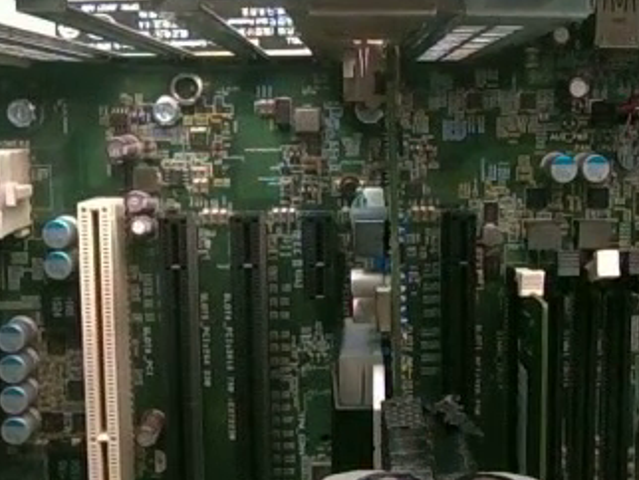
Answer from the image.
What's the depth of the surface at (165,78) in this frame?

22.8cm

distance camera the surface at (608,310)

22.5cm

Between the surface at (165,78) and the surface at (4,276), what's the distance?

7.5cm

the camera and the surface at (4,276) less than 30cm apart?

yes

Can you measure the surface at (572,120) to the surface at (183,344)?

13.3cm

distance from camera to the surface at (126,187)?

23.3cm

